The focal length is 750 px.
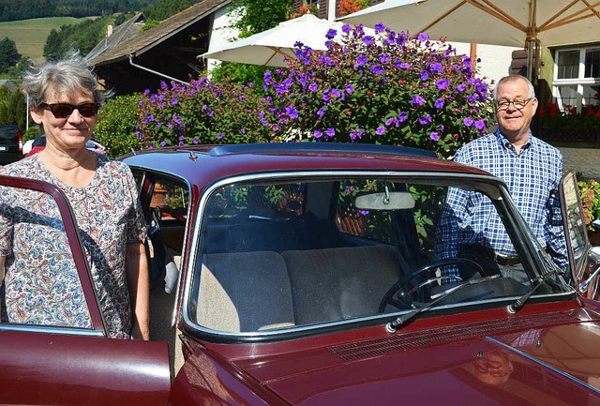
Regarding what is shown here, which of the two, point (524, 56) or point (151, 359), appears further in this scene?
point (524, 56)

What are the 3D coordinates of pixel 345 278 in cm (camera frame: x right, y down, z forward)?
(17, 29, 287)

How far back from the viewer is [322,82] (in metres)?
6.21

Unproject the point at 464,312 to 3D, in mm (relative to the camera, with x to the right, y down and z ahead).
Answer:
(577, 385, 2645)

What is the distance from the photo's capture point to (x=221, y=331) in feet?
7.81

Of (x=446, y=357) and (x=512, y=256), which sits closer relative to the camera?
(x=446, y=357)

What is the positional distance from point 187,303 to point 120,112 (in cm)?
1281

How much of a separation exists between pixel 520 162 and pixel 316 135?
8.21 ft

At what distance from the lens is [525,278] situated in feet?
9.64

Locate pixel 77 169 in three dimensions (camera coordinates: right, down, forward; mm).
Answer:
(-848, -129, 2871)

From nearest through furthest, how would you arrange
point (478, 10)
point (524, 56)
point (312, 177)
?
point (312, 177), point (478, 10), point (524, 56)

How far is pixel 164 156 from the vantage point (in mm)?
3629

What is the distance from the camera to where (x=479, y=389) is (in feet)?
6.61

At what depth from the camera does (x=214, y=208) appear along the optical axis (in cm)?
265

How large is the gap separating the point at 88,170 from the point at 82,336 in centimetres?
77

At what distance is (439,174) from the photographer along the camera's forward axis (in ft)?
9.69

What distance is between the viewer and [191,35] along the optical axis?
24.3 m

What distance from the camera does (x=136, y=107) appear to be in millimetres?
13422

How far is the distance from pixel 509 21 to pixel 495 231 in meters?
5.15

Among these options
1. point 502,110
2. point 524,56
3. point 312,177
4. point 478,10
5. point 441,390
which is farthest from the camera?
point 524,56

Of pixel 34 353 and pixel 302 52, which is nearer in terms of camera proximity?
pixel 34 353

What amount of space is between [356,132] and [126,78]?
77.4ft

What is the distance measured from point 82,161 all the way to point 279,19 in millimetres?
16098
